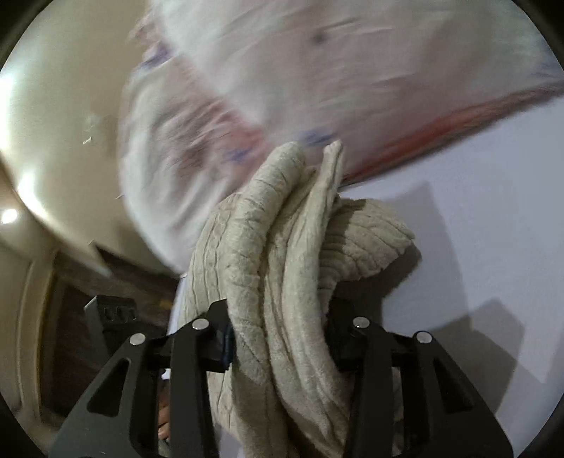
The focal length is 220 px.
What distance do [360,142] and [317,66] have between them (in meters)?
0.089

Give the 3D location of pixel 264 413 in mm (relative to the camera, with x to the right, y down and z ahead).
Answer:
(-7, 78, 68)

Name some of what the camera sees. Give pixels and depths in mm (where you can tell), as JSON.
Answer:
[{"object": "sweater", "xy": [275, 254], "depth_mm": 95}, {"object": "white sheet", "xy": [494, 211]}]

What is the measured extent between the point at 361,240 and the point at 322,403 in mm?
78

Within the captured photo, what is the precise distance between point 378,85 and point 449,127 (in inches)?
3.03

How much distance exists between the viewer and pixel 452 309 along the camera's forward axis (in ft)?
0.317

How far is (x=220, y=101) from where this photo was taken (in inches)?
9.65

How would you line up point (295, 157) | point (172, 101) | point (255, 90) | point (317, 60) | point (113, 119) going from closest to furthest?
point (295, 157), point (317, 60), point (255, 90), point (172, 101), point (113, 119)

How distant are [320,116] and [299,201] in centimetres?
13.2

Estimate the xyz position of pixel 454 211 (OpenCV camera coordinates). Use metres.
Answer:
(0.126, -0.014, 0.120)

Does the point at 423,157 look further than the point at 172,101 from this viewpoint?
No

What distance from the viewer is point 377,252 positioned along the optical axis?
0.105 meters

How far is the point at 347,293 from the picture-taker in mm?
163

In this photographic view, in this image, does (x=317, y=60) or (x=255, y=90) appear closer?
(x=317, y=60)

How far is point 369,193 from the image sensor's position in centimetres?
19.8

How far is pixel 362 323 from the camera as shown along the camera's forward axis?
76 millimetres

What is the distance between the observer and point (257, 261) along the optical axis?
9.2cm

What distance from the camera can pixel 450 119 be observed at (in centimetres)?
13.6
